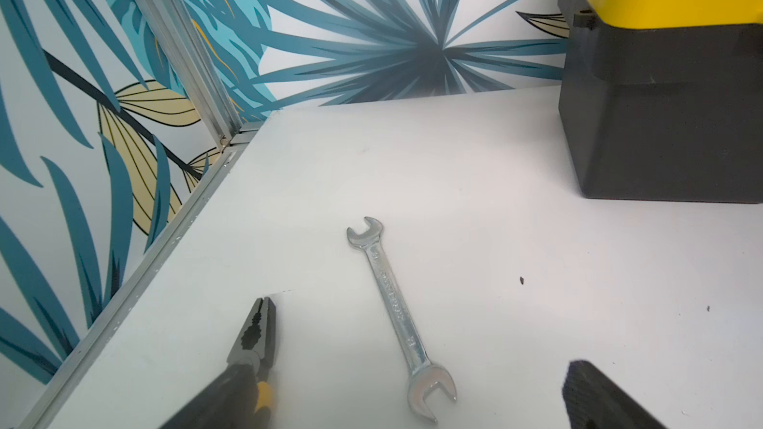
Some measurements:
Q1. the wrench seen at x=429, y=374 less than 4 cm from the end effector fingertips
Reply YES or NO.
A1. NO

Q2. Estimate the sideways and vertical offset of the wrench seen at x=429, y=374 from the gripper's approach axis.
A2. right 1.2 cm, then down 8.2 cm

